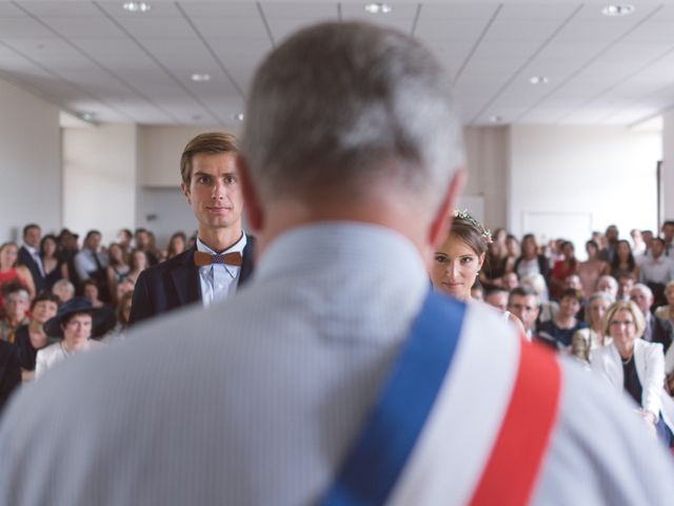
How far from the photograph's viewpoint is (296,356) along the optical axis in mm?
715

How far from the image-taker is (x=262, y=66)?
81 centimetres

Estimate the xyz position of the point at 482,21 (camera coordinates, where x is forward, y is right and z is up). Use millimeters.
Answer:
(9062, 1438, 2279)

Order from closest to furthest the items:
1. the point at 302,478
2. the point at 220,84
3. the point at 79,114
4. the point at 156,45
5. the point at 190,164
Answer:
the point at 302,478 → the point at 190,164 → the point at 156,45 → the point at 220,84 → the point at 79,114

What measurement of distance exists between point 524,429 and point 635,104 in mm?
14582

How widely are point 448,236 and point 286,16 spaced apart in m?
6.44

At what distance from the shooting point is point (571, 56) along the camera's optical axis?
10695mm

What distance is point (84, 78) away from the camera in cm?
1230

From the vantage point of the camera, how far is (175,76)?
1209 cm

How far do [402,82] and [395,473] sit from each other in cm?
32

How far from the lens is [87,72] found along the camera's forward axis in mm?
11844

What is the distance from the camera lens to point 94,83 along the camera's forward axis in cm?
1271

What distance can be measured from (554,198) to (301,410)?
16889 mm

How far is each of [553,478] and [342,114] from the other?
0.35 metres

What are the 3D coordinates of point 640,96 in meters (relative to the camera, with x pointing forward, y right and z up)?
(13.60, 4.50, 2.31)

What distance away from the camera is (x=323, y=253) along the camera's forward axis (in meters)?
0.75

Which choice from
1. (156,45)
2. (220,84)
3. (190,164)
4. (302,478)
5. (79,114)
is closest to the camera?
(302,478)

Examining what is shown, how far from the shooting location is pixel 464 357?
2.45ft

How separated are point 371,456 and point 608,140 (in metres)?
17.1

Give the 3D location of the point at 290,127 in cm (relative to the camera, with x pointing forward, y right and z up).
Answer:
(77, -4, 11)

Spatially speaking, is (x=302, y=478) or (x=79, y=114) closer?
(x=302, y=478)

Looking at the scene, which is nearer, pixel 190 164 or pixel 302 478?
pixel 302 478

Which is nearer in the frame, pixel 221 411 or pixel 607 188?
pixel 221 411
